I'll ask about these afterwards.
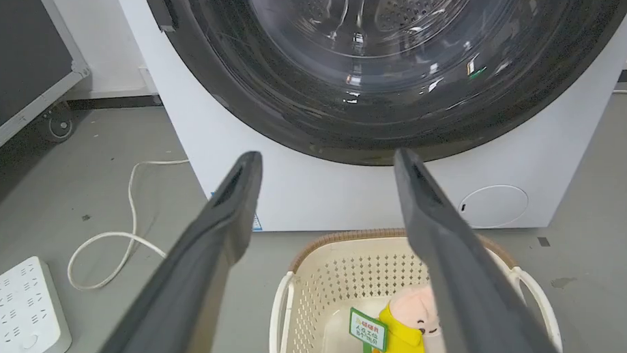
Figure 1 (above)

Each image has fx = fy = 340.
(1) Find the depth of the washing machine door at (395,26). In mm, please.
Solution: 398
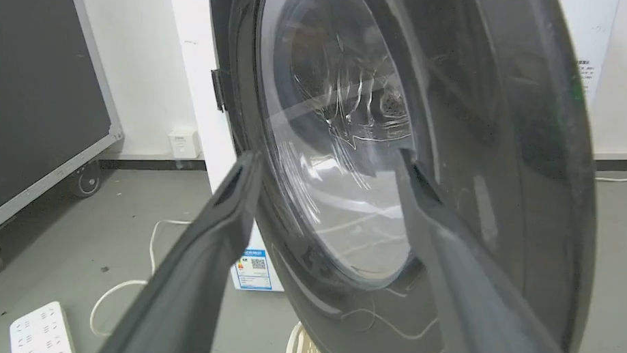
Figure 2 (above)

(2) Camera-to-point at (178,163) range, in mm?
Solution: 1279
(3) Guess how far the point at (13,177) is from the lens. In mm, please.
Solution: 874
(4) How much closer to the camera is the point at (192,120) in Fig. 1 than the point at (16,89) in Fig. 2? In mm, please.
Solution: 372
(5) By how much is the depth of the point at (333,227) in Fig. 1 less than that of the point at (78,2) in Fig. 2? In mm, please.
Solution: 382
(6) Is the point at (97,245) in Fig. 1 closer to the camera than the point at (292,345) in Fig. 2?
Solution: no
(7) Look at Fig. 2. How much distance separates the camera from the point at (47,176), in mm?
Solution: 969
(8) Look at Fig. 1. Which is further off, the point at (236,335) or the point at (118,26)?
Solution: point at (118,26)
